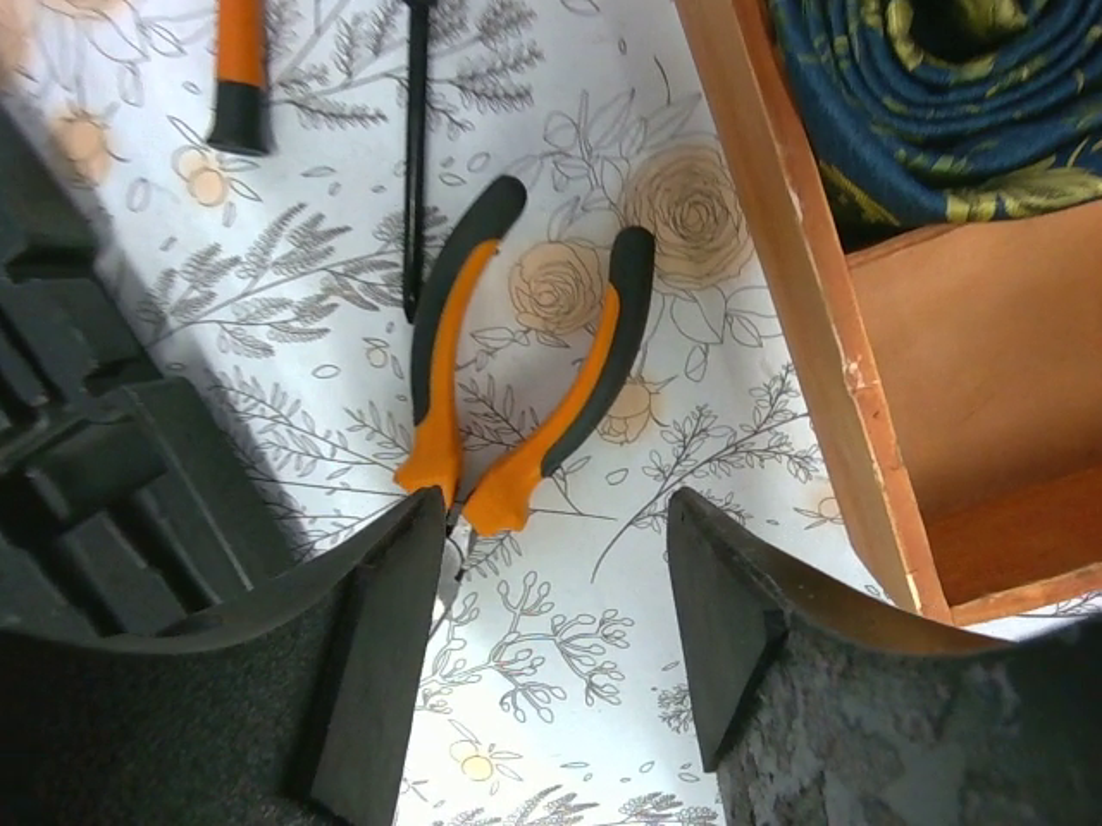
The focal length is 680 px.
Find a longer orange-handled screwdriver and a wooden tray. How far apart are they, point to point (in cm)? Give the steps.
Longer orange-handled screwdriver: at (238, 133), depth ≈ 17.5 cm
Wooden tray: at (947, 343), depth ≈ 18.1 cm
Difference in the image plane ≈ 19.7 cm
Depth difference = 18.1 - 17.5 = 0.6 cm
Distance = √(difference in the image plane² + depth difference²) = √(19.7² + 0.6²) = 19.7 cm
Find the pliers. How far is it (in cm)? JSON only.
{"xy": [495, 508], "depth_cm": 18.6}
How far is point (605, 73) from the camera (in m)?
0.176
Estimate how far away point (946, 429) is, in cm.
18.6
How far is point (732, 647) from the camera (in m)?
0.093
